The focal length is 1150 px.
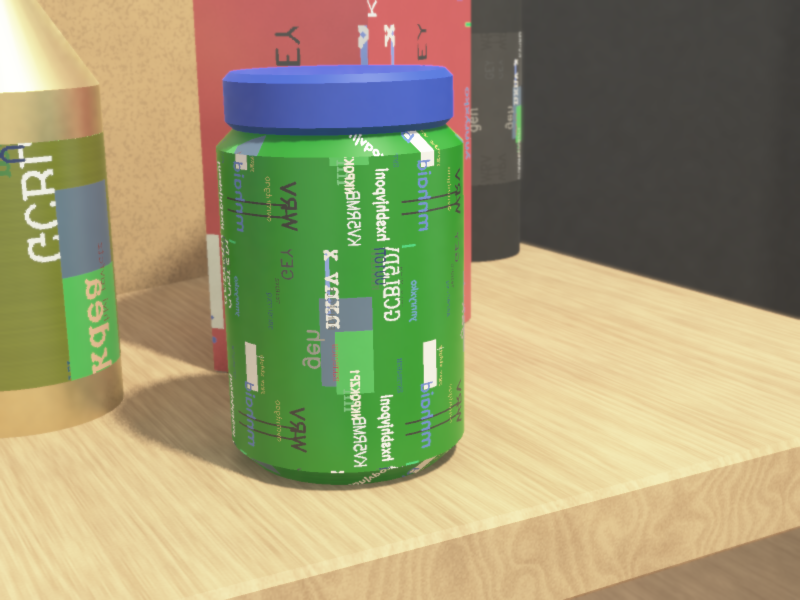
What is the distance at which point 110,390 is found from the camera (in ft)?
1.222

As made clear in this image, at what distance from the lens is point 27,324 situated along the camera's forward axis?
13.59 inches

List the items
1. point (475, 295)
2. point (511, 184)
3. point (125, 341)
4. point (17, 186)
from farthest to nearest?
point (511, 184), point (475, 295), point (125, 341), point (17, 186)

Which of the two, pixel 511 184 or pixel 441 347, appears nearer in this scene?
pixel 441 347

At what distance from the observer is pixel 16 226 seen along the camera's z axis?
338 mm

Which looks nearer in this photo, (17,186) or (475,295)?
(17,186)

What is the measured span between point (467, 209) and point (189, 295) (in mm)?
146

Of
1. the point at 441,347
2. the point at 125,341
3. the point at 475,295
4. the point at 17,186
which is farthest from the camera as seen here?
the point at 475,295

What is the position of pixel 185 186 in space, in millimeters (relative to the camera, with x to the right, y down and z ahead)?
(-103, -55, 552)

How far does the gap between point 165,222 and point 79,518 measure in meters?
0.272

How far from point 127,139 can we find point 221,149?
0.237 m

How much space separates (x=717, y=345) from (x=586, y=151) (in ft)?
8.557

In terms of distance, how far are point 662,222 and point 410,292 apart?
9.153 feet

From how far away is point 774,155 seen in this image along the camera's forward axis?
9.532 ft

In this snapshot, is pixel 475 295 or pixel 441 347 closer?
pixel 441 347

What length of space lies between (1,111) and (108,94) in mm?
189

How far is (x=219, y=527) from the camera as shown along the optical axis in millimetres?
286

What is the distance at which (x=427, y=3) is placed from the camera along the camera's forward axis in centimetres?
40.6

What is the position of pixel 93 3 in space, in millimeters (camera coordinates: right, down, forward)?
(-134, -130, 502)

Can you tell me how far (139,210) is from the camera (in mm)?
536

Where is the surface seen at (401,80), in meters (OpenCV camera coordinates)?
(0.000, -0.055, 0.287)

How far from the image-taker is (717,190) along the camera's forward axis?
116.17 inches

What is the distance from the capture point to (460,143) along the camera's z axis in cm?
30.9
